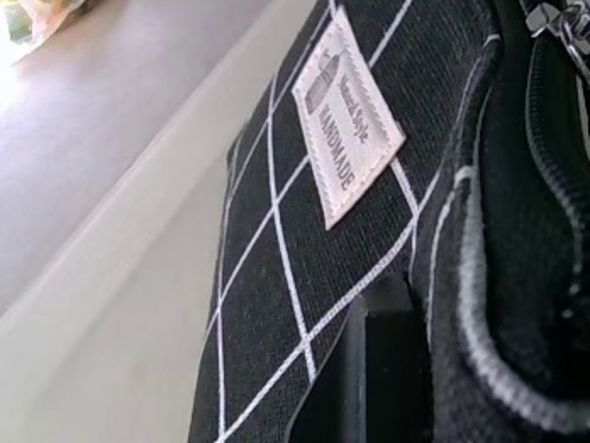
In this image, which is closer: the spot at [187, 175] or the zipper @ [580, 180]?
the zipper @ [580, 180]
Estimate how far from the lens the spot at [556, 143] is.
7.0 cm
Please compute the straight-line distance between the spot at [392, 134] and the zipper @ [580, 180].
6.5 cm
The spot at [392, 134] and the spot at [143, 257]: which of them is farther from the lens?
the spot at [143, 257]
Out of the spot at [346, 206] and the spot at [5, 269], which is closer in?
the spot at [346, 206]
